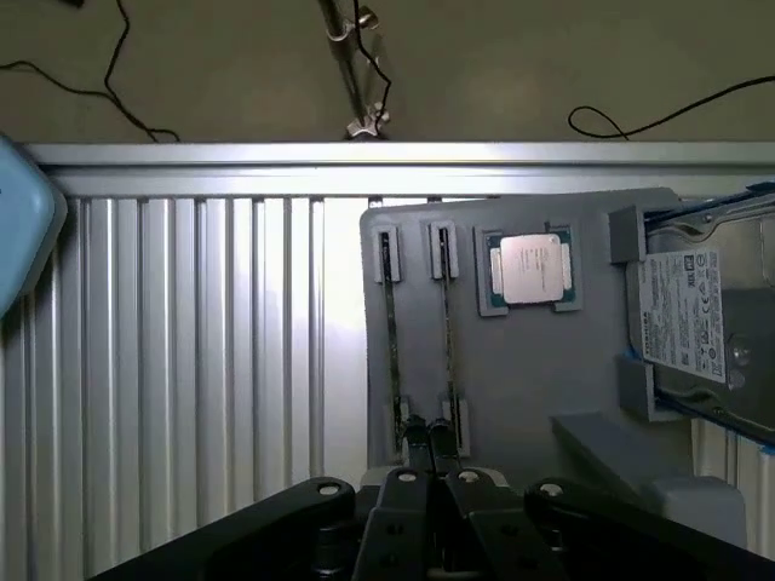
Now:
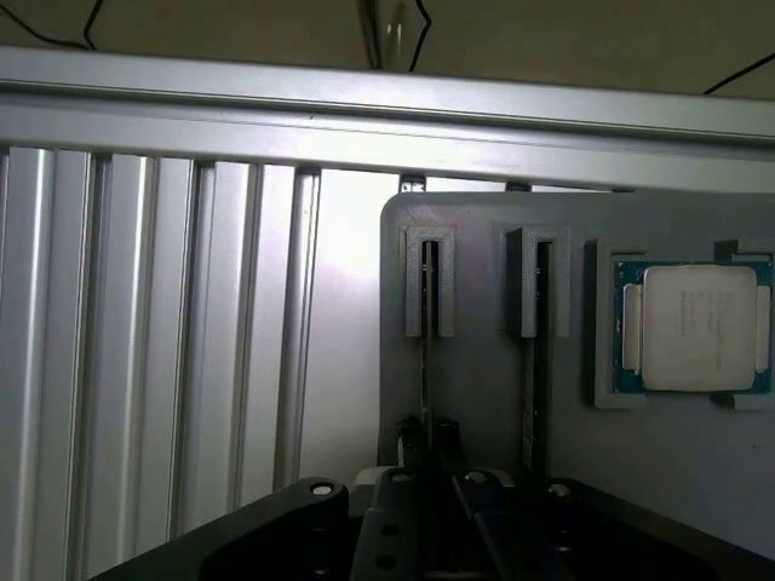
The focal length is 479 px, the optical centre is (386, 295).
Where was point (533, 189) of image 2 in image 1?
[443, 200]
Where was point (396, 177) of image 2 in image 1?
[366, 199]
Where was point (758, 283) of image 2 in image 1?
[561, 242]
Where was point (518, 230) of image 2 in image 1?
[430, 223]
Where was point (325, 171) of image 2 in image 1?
[326, 199]
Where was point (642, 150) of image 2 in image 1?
[504, 173]
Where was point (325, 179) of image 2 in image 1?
[326, 204]
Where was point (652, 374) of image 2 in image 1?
[509, 295]
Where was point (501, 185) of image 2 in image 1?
[425, 199]
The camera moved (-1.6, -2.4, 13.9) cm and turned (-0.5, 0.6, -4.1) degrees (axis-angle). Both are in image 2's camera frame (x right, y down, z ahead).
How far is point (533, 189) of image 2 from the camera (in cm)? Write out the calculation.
Match in image 1: (443, 200)
Lens distortion: small
Without the rotation = (443, 200) rotated by (0.5, -0.6, 4.1) degrees = (445, 200)
Disparity in x = 445 - 533 = -88 px
Pixels from centre = 445 - 386 = 59 px
Depth = (focal length · move right - pixels from centre · move ahead) / disparity = (479 · (-1.6) - 59 · 13.9) / (-88) = (-766.4 - 820.1) / (-88) = -1586.5 / (-88) = 18.0 cm
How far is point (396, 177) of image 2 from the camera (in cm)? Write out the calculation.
Match in image 1: (366, 199)
Lens distortion: small
Without the rotation = (366, 199) rotated by (0.5, -0.6, 4.1) degrees = (368, 193)
Disparity in x = 368 - 396 = -28 px
Pixels from centre = 368 - 386 = -18 px
Depth = (focal length · move right - pixels from centre · move ahead) / disparity = (479 · (-1.6) - (-18) · 13.9) / (-28) = (-766.4 - (-250.2)) / (-28) = -516.2 / (-28) = 18.4 cm
